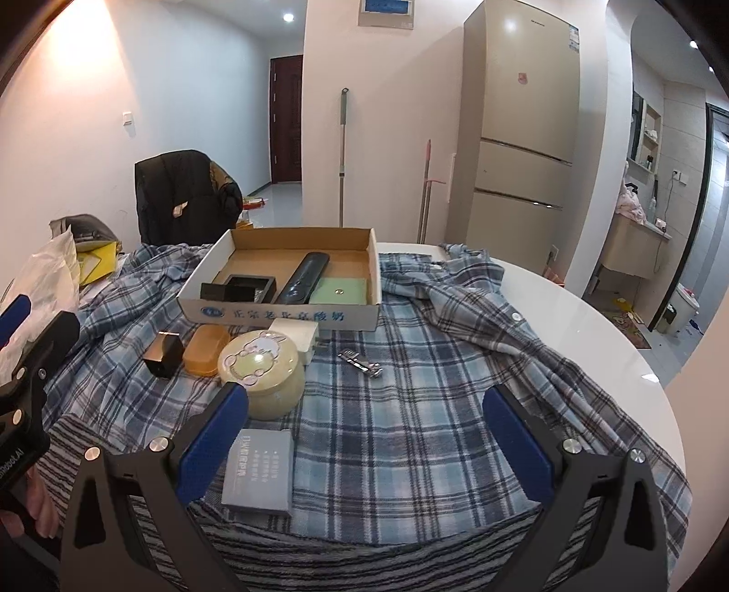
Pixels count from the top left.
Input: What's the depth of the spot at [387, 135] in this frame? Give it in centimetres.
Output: About 144.4 cm
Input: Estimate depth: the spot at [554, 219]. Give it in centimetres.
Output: About 117.5 cm
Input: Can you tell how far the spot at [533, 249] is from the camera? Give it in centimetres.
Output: About 129.4 cm
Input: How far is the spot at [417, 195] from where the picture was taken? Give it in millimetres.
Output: About 1639 mm
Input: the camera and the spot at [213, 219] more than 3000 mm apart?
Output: Nope
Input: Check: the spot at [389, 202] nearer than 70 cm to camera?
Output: Nope
